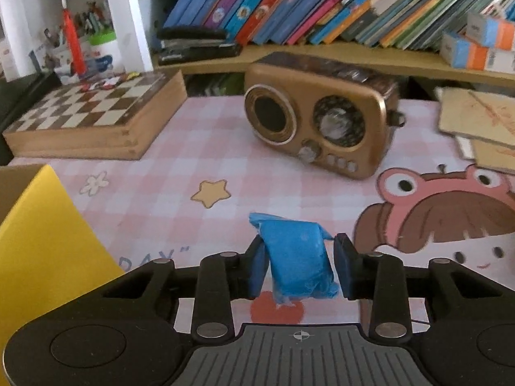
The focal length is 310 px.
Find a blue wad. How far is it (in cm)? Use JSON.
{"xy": [299, 259], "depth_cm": 12.8}
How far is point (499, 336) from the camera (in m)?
0.050
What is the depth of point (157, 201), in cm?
25.0
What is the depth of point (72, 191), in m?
0.260
